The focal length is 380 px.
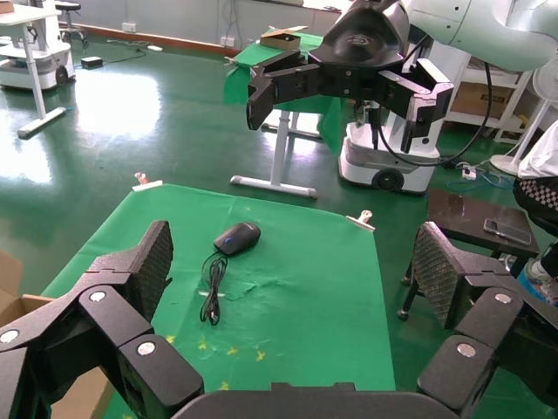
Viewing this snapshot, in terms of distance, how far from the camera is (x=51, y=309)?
99 mm

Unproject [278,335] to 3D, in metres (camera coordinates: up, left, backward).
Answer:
(-0.206, 0.001, -0.615)

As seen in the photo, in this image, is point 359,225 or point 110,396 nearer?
point 110,396

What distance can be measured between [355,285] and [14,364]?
69.2cm

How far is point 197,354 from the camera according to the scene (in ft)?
1.884

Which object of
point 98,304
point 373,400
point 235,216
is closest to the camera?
point 373,400

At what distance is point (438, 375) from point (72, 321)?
0.091m

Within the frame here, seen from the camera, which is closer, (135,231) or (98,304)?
(98,304)

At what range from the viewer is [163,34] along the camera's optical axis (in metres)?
4.321

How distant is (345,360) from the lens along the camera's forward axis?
587 millimetres

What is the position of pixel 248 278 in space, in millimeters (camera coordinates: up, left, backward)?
(-132, 60, -721)

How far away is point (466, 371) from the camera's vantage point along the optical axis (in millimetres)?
79

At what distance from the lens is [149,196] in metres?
0.931

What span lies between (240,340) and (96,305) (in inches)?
21.01

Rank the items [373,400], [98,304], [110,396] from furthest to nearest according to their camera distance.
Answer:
[110,396] > [98,304] > [373,400]

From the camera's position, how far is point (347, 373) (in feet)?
1.869

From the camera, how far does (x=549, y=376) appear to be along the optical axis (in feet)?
0.323

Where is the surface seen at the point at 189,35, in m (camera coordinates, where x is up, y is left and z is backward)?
(1.977, 1.019, -4.294)

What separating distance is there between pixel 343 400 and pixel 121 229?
82.0 centimetres

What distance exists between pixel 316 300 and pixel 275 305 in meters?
0.077

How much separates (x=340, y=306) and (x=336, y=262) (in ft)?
0.399

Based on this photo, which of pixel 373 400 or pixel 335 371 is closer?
pixel 373 400

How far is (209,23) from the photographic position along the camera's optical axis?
419.7cm
